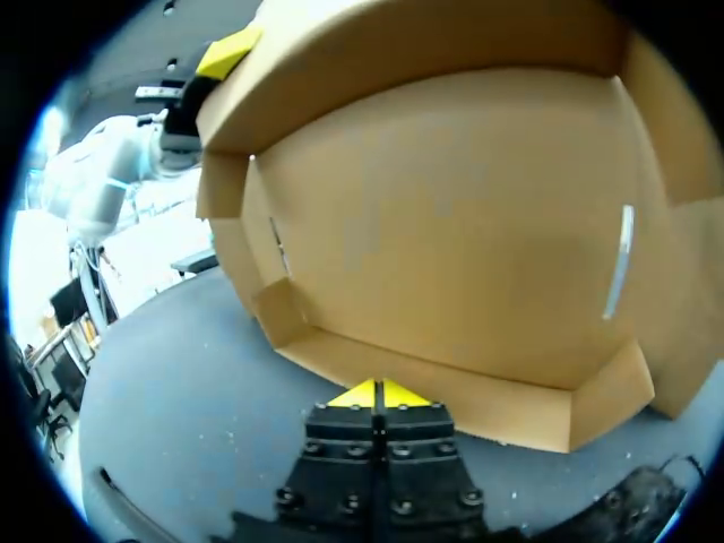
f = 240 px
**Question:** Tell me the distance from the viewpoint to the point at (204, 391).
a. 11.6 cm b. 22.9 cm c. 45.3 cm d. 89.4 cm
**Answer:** a

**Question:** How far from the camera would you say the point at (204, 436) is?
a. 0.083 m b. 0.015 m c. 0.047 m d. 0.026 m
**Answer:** a

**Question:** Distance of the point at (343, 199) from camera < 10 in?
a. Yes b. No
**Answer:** a

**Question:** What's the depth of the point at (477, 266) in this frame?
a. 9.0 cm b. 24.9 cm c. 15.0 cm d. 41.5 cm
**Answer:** a

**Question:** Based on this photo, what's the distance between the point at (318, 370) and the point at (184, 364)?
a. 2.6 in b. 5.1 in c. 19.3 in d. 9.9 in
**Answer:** b

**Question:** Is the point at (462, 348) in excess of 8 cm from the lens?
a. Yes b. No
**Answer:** a

